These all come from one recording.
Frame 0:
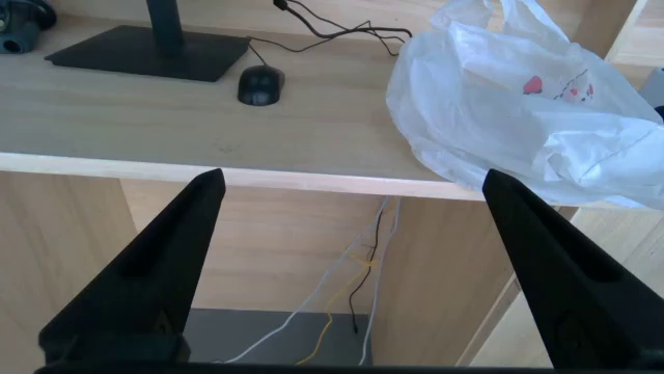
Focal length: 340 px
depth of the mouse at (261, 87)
Around 39.0 cm.
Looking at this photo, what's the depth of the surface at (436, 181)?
Around 28.5 cm.
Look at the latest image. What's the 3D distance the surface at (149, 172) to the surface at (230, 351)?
Around 96.5 cm.
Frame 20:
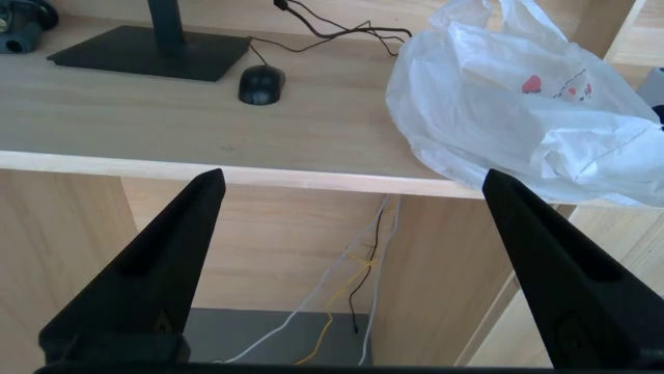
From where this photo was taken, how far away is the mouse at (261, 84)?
Around 39.2 cm.
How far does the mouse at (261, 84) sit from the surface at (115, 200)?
Around 65.7 cm.
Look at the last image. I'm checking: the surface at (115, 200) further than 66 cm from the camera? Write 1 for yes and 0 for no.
1
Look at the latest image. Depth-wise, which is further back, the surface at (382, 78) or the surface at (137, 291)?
The surface at (382, 78).
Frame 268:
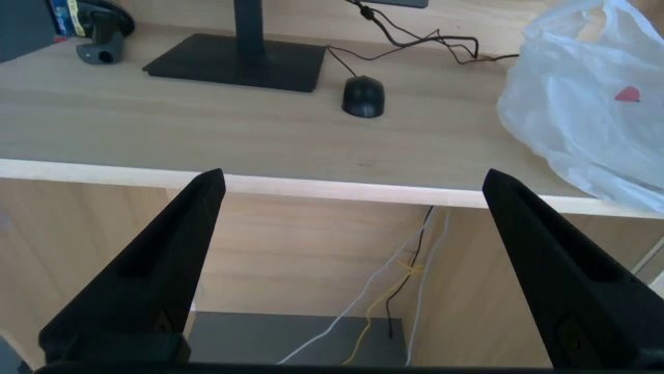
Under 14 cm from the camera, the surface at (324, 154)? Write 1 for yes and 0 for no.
0
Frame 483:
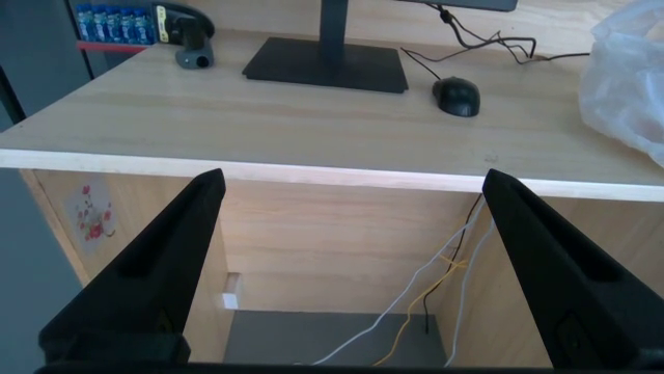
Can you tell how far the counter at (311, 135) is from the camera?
Around 32.4 cm.
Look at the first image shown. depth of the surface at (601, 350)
Around 7.0 cm.
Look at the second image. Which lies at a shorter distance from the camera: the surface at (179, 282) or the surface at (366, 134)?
The surface at (179, 282).
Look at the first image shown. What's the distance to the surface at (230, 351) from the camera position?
Around 106.8 cm.
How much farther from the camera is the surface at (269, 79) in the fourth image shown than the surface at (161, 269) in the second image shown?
36.2 cm.
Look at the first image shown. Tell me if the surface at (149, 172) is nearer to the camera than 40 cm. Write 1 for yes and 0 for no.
1
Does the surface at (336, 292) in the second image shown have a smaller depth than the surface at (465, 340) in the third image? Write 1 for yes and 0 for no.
0
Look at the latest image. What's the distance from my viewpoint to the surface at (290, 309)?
Around 117.7 cm.
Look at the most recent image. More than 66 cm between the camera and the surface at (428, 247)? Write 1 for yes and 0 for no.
1
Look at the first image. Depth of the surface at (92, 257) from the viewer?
Around 78.4 cm.
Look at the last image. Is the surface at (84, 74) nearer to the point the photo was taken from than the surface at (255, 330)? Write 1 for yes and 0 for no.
0
